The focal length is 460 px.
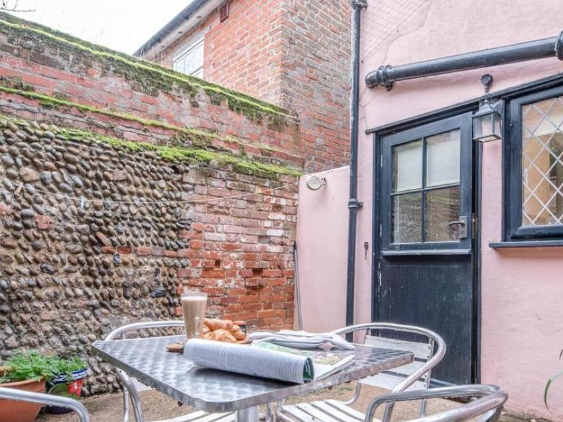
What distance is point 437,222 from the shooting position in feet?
11.9

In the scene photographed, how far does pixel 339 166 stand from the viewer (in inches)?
228

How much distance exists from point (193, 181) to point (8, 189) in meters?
1.44

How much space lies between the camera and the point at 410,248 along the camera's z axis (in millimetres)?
3757

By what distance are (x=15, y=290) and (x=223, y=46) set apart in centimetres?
434

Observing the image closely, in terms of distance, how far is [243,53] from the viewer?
589 cm

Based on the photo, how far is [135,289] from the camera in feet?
12.0

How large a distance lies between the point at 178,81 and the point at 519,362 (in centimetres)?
359

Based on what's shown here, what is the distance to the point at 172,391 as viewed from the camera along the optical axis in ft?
3.55

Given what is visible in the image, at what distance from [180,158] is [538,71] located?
2784mm

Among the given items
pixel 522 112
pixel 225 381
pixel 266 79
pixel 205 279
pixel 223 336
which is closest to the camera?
pixel 225 381

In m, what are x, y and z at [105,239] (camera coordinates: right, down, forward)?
(-1.37, 0.23, 3.53)

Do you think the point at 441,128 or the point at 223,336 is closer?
the point at 223,336

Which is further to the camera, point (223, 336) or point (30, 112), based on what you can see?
point (30, 112)

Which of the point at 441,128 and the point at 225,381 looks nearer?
the point at 225,381

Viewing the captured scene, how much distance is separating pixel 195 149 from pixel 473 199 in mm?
2423

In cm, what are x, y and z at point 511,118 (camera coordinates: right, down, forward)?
(161, -64, 331)

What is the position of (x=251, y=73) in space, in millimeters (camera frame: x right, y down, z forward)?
(-368, -1629, 5703)

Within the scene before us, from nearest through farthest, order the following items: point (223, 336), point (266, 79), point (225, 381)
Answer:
point (225, 381), point (223, 336), point (266, 79)

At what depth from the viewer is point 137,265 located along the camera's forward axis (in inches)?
145

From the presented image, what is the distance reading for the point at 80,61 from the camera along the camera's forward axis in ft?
12.4

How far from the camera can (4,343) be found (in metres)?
3.03

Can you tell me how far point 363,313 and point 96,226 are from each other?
239cm
